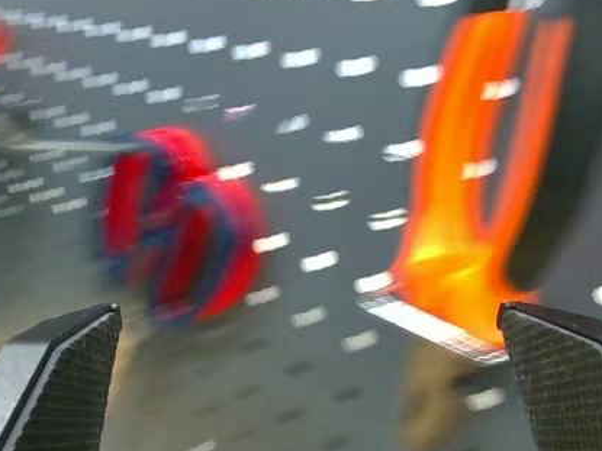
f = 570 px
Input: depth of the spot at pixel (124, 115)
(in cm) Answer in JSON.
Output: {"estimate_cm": 28.6}
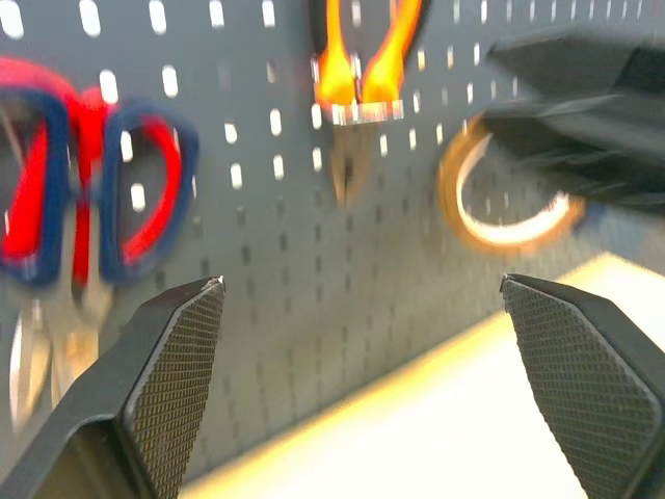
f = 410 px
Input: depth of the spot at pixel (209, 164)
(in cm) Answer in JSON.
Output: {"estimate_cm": 18.6}
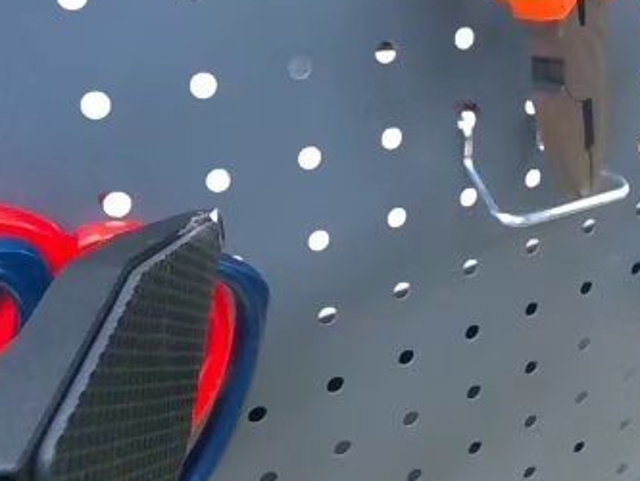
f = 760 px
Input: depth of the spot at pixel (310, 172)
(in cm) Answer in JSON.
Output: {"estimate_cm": 19.0}
